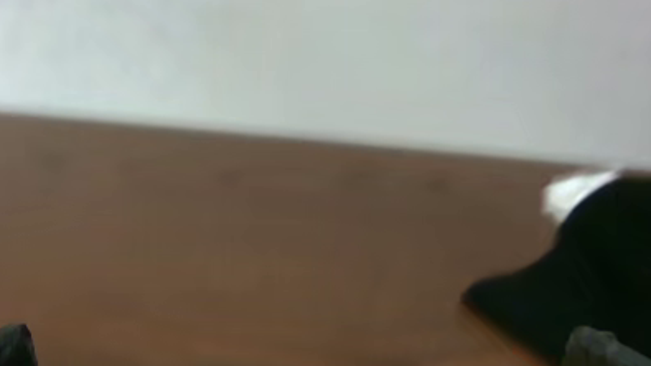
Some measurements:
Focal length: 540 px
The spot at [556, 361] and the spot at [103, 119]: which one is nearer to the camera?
That would be the spot at [556, 361].

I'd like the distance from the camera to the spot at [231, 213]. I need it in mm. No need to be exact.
Looks like 496 mm.

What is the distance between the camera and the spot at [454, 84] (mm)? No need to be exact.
I'd estimate 595 mm.

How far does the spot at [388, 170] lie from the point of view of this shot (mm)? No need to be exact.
Depth: 589 mm.

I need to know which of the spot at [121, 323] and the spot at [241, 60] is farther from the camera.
That would be the spot at [241, 60].

